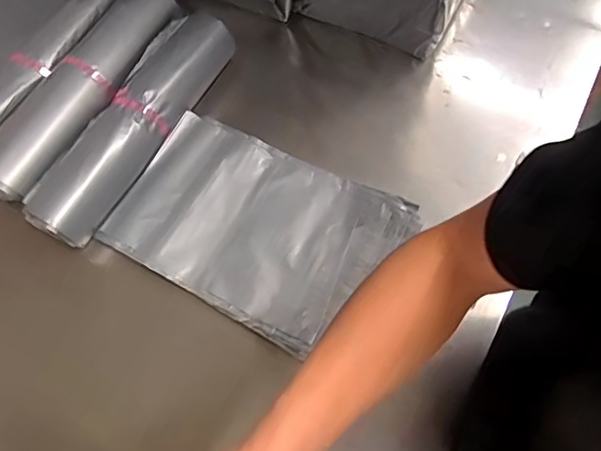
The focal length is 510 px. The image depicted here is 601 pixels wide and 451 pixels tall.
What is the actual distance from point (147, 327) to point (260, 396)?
8.03 inches

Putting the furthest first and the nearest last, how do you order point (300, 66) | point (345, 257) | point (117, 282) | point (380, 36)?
1. point (300, 66)
2. point (380, 36)
3. point (117, 282)
4. point (345, 257)

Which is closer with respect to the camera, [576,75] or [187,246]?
[187,246]

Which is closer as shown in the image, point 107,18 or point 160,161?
point 160,161

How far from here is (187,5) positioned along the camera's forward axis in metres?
1.027

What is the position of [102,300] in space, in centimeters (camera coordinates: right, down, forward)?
(-29.4, 11.1, 75.2)

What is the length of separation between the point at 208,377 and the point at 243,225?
25.0cm

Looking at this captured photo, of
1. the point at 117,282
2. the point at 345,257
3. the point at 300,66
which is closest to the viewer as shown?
the point at 345,257

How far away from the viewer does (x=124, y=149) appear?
0.702 metres

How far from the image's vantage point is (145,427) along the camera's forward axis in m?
0.735

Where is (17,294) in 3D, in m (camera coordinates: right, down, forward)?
(-0.397, 0.097, 0.713)

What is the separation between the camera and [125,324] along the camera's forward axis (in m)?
0.761

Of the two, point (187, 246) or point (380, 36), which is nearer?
point (187, 246)

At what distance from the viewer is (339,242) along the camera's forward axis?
2.263 ft

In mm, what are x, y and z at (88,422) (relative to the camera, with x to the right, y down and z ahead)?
(-296, 274, 708)

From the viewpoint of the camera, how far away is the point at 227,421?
77.0 centimetres

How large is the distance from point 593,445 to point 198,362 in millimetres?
534

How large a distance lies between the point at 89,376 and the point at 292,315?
1.038 ft

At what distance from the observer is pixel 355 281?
0.674m

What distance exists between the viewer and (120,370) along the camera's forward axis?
746mm

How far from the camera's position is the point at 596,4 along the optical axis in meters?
1.032

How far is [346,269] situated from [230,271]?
0.515ft

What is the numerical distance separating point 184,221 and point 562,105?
0.619 metres
